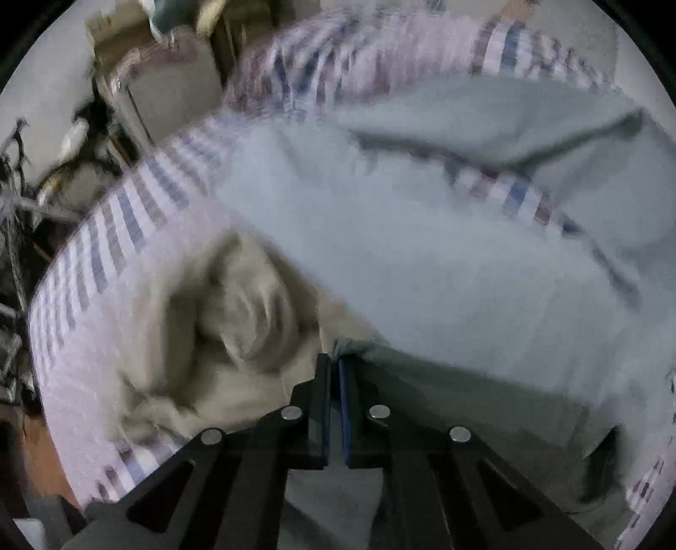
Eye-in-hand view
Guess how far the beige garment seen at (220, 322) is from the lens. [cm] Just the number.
21.3

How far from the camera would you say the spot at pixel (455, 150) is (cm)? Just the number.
29.9

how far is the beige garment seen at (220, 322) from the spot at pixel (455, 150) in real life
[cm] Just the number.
36.3

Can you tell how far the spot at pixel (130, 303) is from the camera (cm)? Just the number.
27.3

